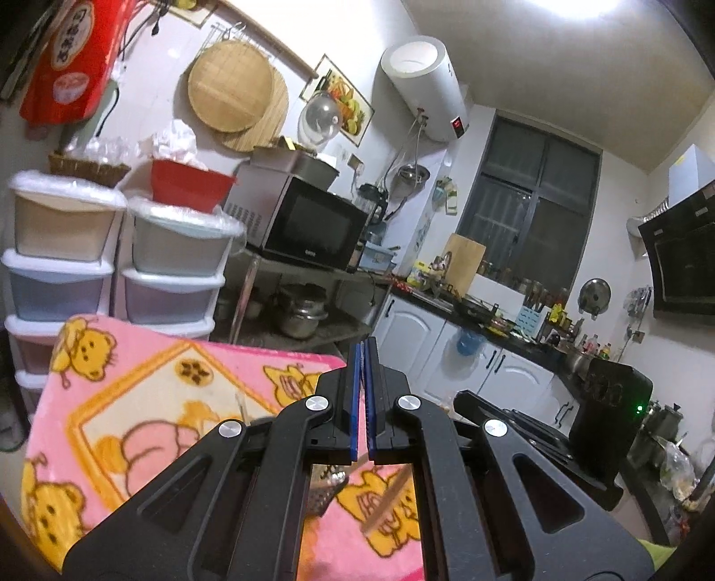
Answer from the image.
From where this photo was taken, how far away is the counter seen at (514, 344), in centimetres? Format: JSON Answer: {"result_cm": 148.4}
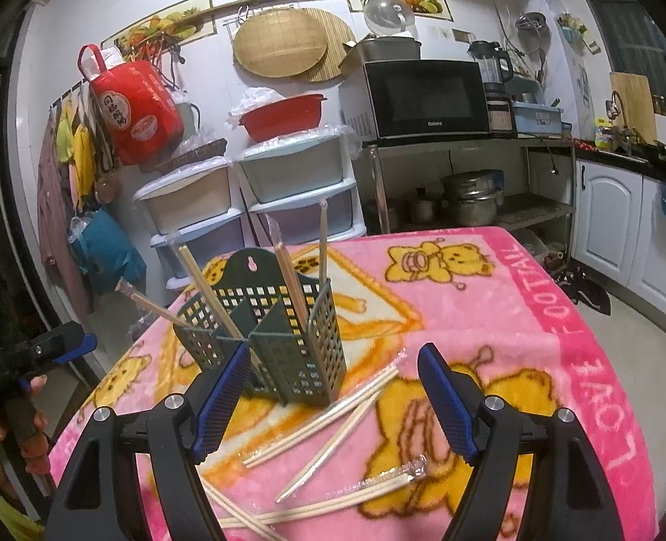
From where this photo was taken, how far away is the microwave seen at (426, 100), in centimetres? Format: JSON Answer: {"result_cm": 70.0}
